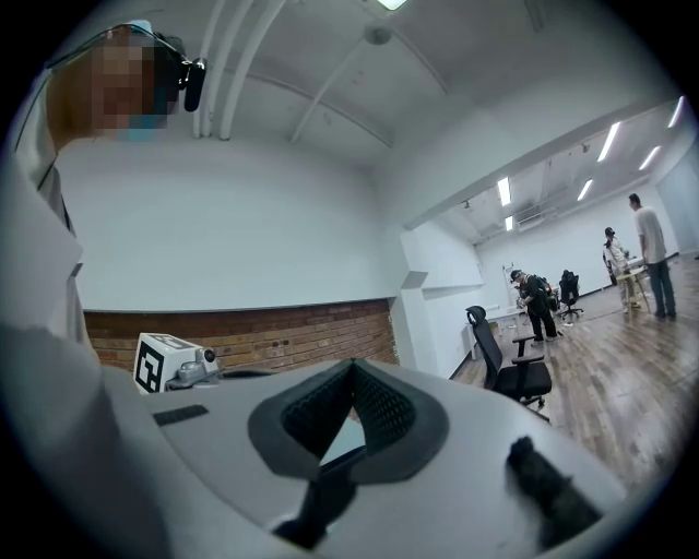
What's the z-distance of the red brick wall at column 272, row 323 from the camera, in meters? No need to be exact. 1.03 meters
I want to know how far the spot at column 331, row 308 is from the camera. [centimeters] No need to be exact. 135 centimeters
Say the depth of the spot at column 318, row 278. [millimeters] 1195 millimeters
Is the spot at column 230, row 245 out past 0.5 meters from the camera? Yep
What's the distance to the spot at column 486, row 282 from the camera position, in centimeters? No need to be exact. 570 centimeters
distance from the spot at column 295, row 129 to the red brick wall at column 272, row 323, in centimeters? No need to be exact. 195 centimeters
